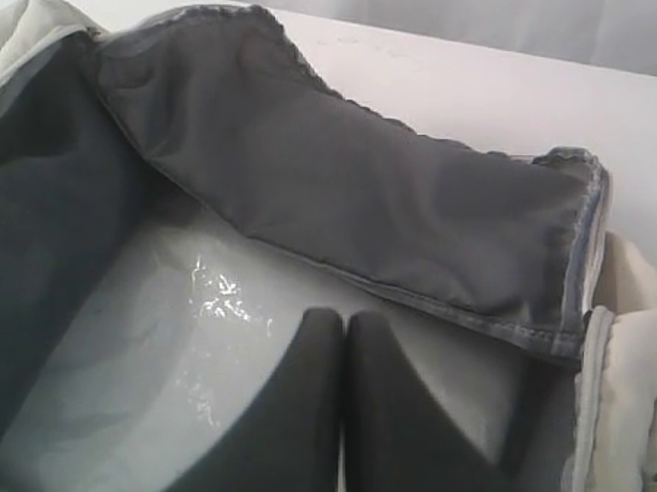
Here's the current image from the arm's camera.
### For this image, determine the depth of point (435, 296). [cm] Just the number.
36.7

### For this image, determine the depth of point (629, 378). [cm] Just the number.
27.8

### For this image, determine the depth of point (395, 416). [cm] Just the number.
8.7

### For this image, determine the depth of point (537, 368). [cm] Just the number.
37.8

### For this image, determine the depth of point (442, 235). [cm] Just the number.
39.7

